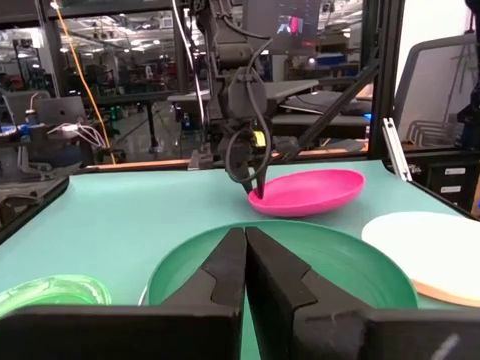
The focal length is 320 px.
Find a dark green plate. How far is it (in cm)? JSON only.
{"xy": [341, 256], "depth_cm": 36.8}
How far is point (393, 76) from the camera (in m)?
0.691
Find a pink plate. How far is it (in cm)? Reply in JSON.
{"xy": [303, 194], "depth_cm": 60.4}
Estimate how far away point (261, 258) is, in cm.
8.0
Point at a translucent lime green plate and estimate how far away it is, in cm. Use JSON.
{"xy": [63, 289], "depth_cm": 39.1}
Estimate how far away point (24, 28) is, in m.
3.071
